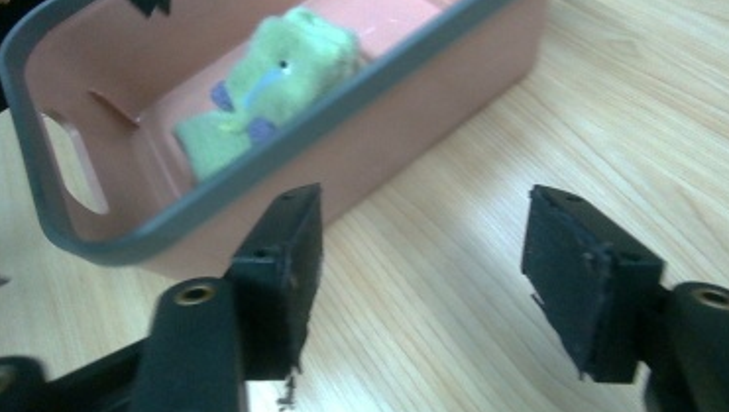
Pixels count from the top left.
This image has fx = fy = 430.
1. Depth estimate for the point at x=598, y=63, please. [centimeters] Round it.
It's roughly 24 centimeters from the lens.
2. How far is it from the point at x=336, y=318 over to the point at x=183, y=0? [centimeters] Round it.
Roughly 23 centimeters.
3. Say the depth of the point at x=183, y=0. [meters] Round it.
About 0.29 meters.
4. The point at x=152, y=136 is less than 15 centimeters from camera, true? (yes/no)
no
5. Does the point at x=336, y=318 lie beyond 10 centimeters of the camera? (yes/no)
yes
